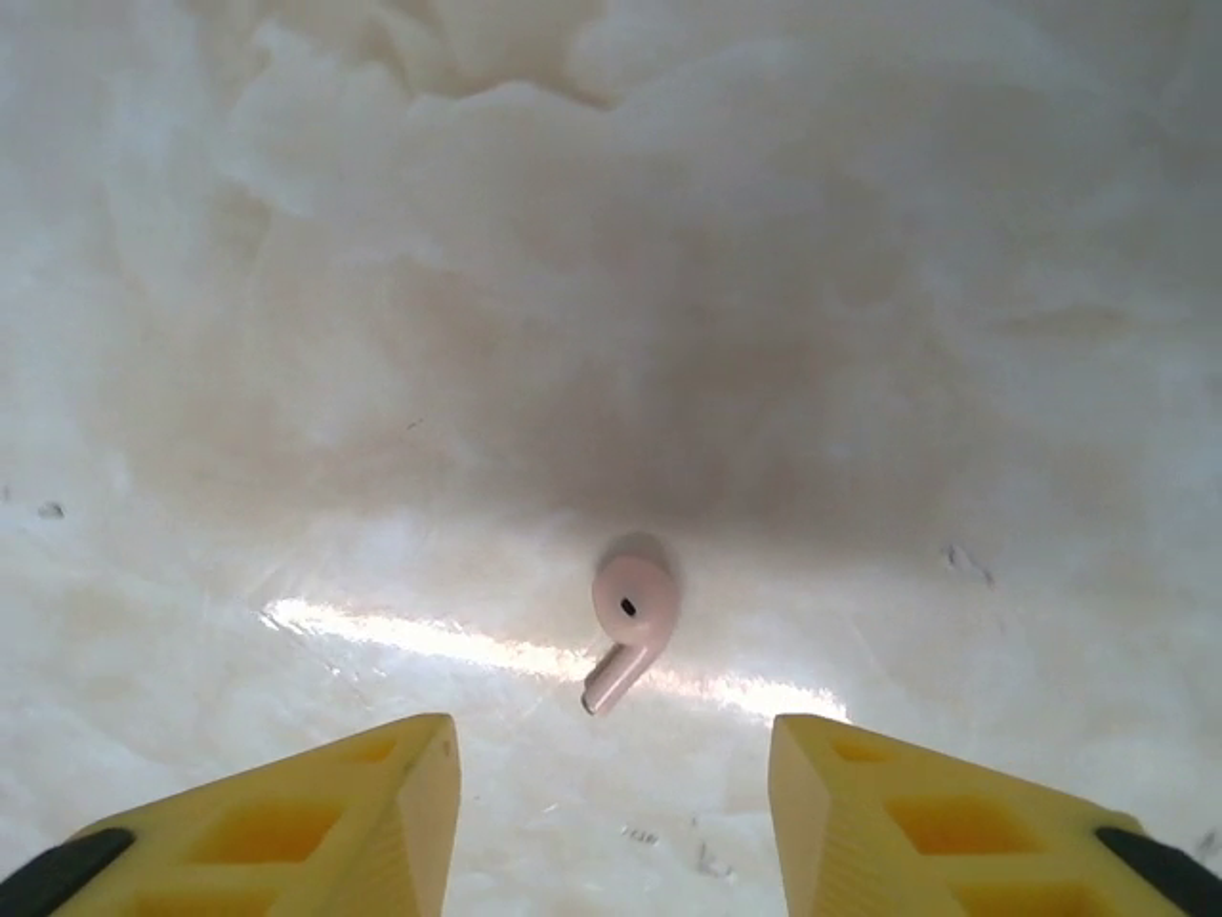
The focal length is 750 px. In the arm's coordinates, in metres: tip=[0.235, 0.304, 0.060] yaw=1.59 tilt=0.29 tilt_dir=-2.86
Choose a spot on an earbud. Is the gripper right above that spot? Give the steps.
Earbud: pixel (634, 591)
Going straight down, the gripper lands at: (635, 601)
Gap right in the picture ≈ 0.000 m
Gap up in the picture ≈ 0.003 m
Picture right, in the arm's axes = (cos(yaw), sin(yaw)) = (cos(1.59), sin(1.59)) = (-0.019, 1.000)
Picture up, in the arm's axes = (-sin(yaw), cos(yaw)) = (-1.000, -0.019)
Move = gap right × picture right + gap up × picture up = 0.000 × (-0.019, 1.000) + 0.003 × (-1.000, -0.019) = (-0.003, 0.000) m
Goal = tip + move = (0.235, 0.304) + (-0.003, 0.000) = (0.232, 0.304) m
Length of the move = √((-0.003)² + 0.000²) = 0.003 m
Lined up (within 0.02 m)? 0.003 < 0.02, so yes
